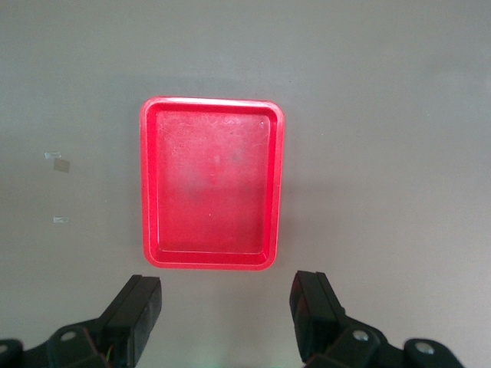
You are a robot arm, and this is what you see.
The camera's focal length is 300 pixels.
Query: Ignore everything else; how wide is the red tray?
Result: 26 centimeters.
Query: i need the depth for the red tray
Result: 58 centimeters.
